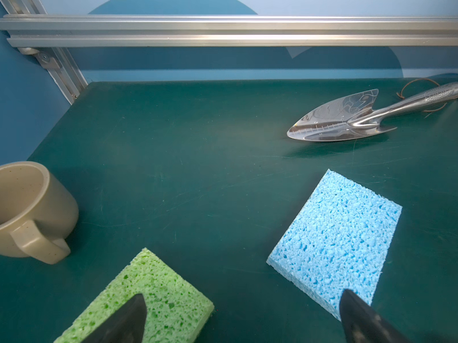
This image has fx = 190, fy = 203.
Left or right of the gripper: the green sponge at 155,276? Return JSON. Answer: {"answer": "left"}
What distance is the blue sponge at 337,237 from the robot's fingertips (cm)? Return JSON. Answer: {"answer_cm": 10.5}
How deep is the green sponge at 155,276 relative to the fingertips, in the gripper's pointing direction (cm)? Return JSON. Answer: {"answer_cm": 3.7}
